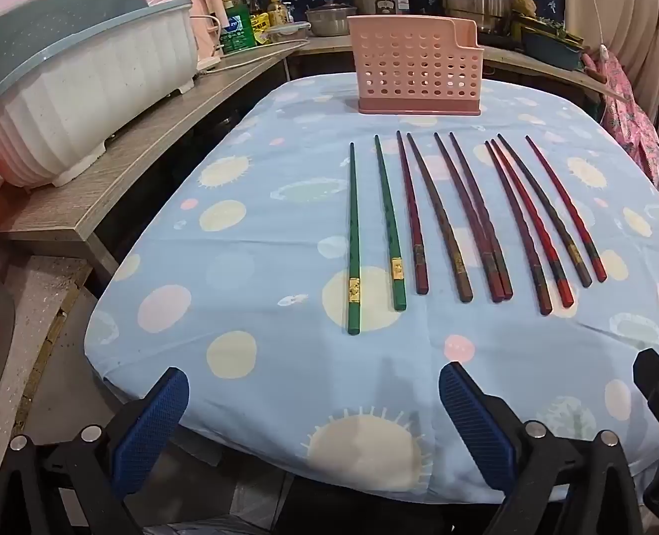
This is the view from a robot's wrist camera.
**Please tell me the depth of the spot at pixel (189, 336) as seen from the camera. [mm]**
193 millimeters

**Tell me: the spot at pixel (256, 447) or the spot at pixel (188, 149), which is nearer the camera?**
the spot at pixel (256, 447)

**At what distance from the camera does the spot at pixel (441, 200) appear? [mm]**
254 millimeters

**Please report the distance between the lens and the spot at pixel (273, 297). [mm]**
209 millimeters

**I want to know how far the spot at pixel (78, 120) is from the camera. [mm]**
245 millimeters

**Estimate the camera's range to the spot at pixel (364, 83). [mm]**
365 millimeters

